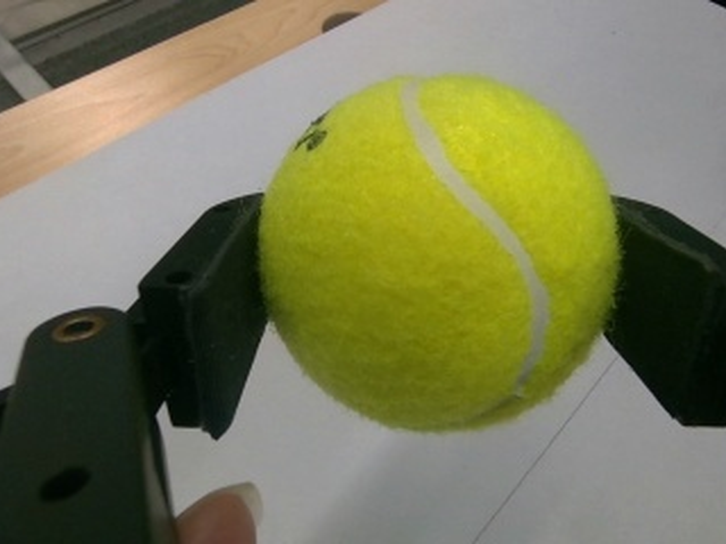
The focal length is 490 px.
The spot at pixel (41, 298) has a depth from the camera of 25.1 centimeters.
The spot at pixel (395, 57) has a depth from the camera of 36.3 centimeters.
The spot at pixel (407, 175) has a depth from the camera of 6.0 centimeters.
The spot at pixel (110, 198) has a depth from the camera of 28.7 centimeters.
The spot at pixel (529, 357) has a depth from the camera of 6.5 centimeters.
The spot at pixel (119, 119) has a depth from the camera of 36.0 centimeters.
